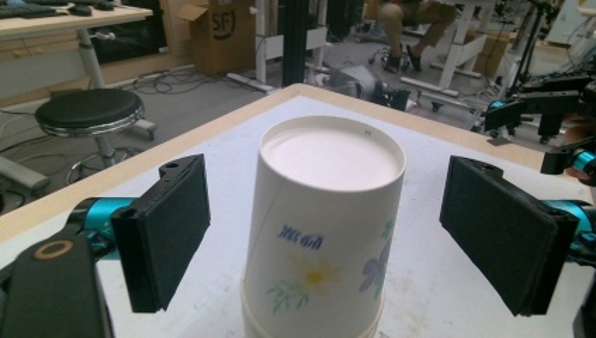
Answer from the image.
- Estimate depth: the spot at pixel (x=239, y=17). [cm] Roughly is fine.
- That's 235 cm.
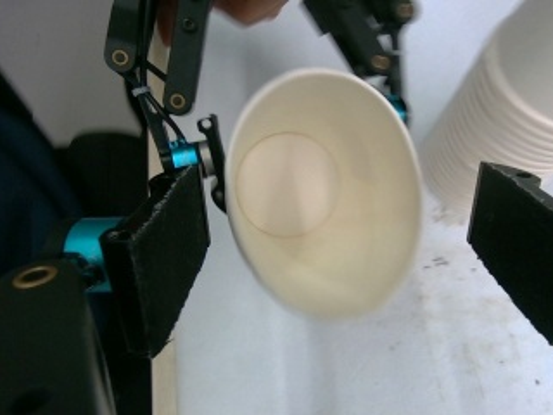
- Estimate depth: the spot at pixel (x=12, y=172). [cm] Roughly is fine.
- That's 28 cm.
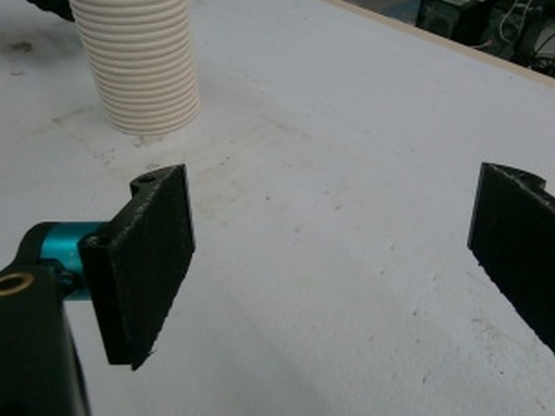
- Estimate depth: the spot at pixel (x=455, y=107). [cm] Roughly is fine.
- That's 33 cm.
